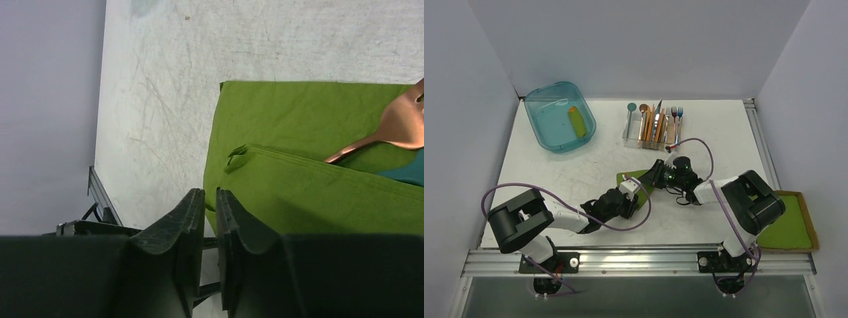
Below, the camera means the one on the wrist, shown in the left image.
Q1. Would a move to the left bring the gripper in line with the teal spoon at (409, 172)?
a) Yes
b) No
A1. b

